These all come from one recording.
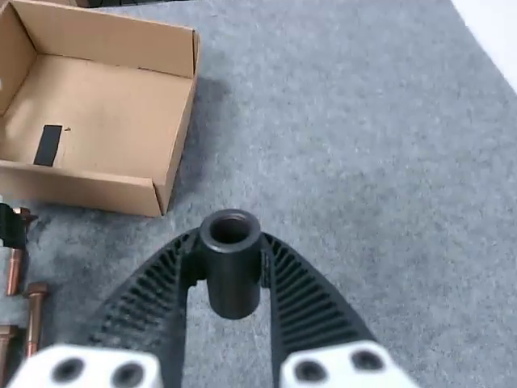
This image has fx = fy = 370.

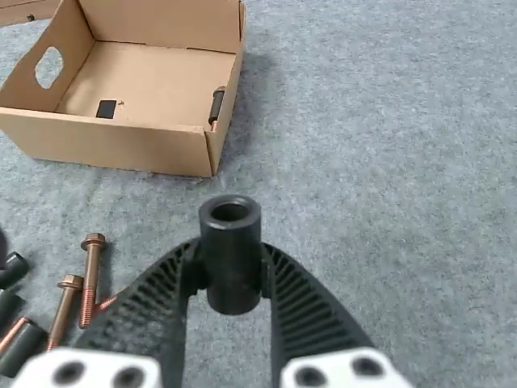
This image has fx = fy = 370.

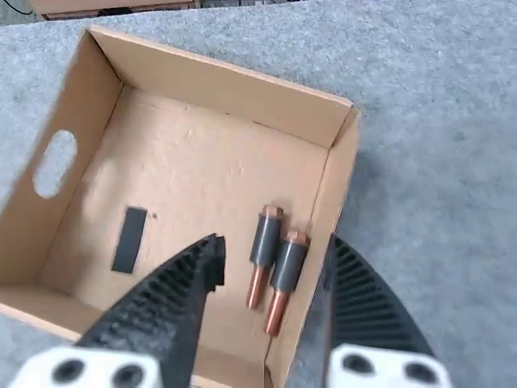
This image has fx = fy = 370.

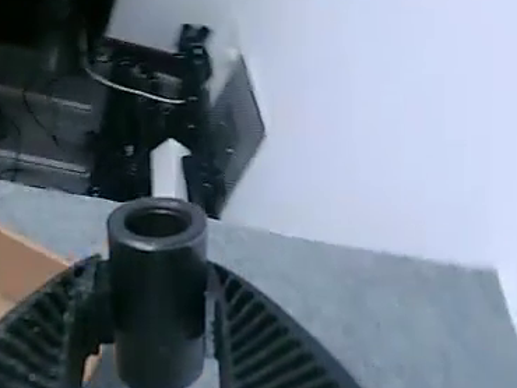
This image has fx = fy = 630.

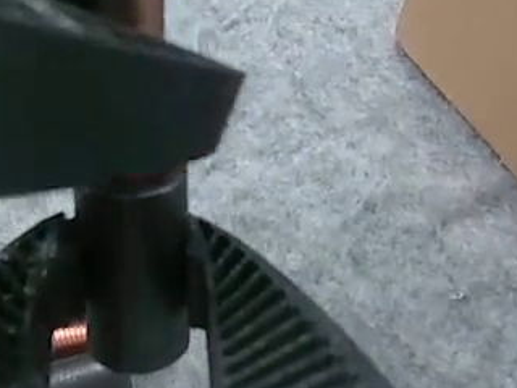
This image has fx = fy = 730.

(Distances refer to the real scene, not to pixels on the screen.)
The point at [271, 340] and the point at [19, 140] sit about forty-three millimetres from each other.
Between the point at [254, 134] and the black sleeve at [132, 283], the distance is one hundred fifty millimetres.
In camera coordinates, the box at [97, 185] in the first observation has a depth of two hundred ninety-eight millimetres.
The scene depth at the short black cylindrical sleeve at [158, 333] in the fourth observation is one hundred twenty-four millimetres.
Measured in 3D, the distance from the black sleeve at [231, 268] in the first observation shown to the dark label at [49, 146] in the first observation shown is three hundred twenty-four millimetres.
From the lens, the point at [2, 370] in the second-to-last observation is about ninety-two millimetres away.
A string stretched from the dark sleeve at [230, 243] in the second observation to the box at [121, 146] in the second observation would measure two hundred thirty-four millimetres.
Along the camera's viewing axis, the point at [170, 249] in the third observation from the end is two hundred seventy-one millimetres out.
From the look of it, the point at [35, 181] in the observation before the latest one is one thousand two hundred seventy-eight millimetres from the camera.
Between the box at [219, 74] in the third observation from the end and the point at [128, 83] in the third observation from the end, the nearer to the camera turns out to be the box at [219, 74] in the third observation from the end.
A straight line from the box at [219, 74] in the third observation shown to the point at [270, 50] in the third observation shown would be eighty-seven millimetres long.
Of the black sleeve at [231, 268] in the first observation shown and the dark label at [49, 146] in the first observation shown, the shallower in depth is the black sleeve.
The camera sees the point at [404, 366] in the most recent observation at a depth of two hundred twenty-four millimetres.
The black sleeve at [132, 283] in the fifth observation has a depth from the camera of one hundred twenty-four millimetres.
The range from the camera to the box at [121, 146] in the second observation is three hundred fifteen millimetres.
